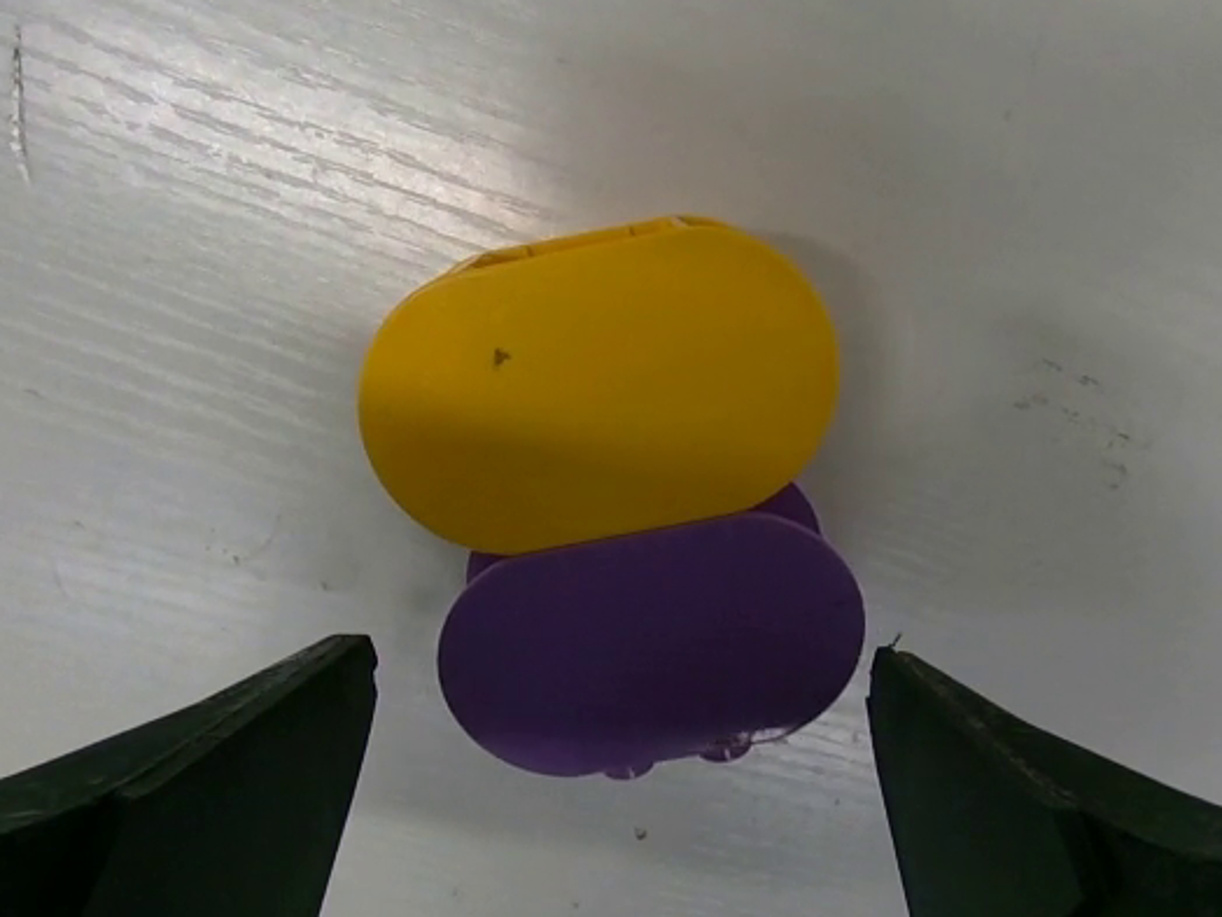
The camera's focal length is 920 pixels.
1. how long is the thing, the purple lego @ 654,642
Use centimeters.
6.4 centimeters.
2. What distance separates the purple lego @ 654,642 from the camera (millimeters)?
134 millimeters.
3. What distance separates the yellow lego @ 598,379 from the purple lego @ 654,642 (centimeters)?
3.9 centimeters.
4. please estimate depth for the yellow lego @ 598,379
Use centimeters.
11.9 centimeters.
